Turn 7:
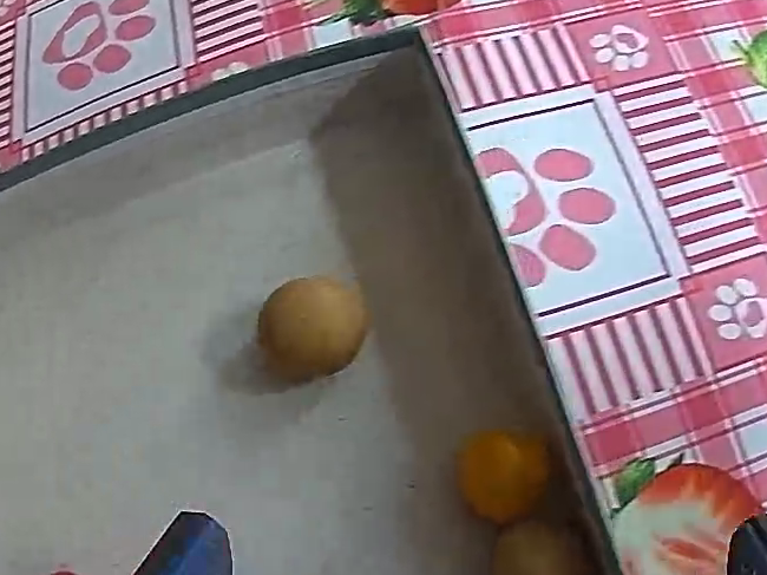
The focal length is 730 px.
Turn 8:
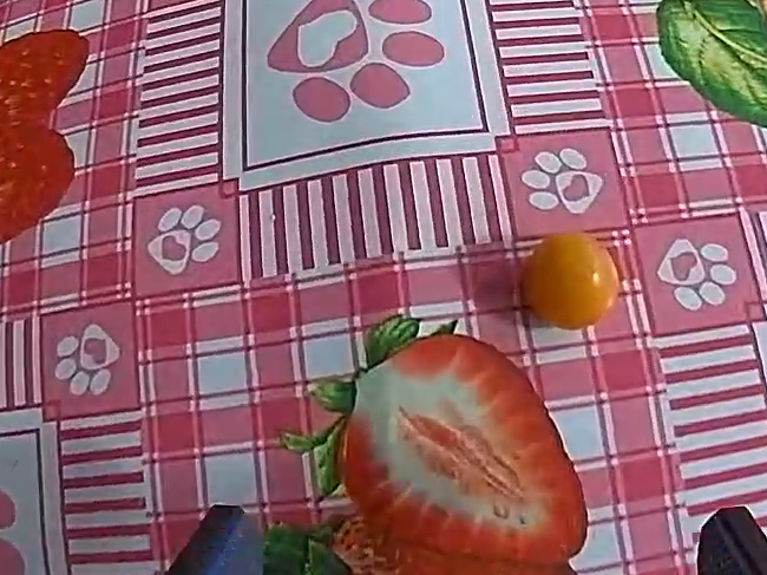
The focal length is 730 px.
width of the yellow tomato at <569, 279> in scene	22 millimetres
